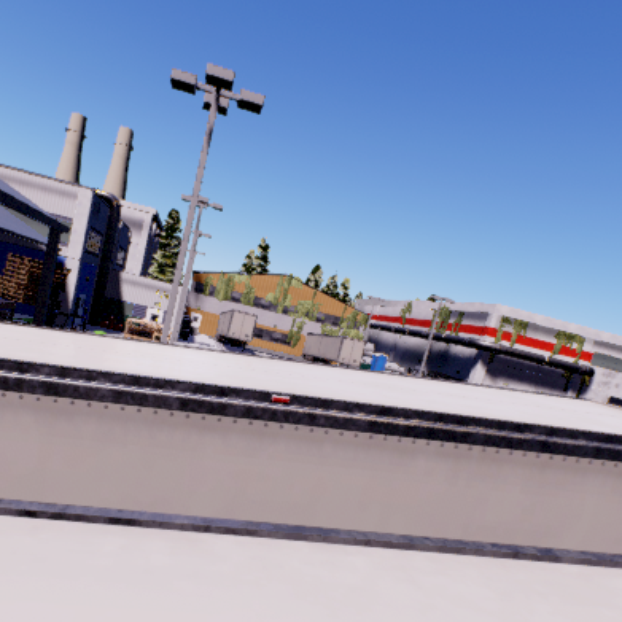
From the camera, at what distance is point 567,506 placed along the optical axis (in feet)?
14.6

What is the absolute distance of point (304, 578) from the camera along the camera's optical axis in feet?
4.07

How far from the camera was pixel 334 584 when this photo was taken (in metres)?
1.24

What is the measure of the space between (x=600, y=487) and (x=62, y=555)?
4635 mm

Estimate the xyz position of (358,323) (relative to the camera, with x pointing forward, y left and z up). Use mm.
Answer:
(71184, -6118, -2142)

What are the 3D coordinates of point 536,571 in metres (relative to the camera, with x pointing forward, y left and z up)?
(1.56, -0.68, -0.80)

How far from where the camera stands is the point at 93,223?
38.6 meters

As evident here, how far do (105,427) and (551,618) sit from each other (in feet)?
10.1

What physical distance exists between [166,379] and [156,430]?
397 mm

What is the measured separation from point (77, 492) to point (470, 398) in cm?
404

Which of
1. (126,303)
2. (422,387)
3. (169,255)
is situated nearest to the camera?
(422,387)

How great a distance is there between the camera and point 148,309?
44.9 metres

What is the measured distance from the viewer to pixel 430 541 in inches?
62.0

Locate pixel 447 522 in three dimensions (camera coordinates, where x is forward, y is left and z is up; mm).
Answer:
(4187, -1115, -1763)

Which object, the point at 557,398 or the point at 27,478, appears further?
the point at 557,398

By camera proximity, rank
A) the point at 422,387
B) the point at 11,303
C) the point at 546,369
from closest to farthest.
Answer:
the point at 422,387 → the point at 11,303 → the point at 546,369

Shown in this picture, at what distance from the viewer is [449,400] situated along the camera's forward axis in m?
5.21

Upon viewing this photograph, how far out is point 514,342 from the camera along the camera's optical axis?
56923mm

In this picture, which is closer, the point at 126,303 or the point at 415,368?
the point at 126,303

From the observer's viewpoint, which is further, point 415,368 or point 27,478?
point 415,368

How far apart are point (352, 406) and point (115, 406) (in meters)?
1.81

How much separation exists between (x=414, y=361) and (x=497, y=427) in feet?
221

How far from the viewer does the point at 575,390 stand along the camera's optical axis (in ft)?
193
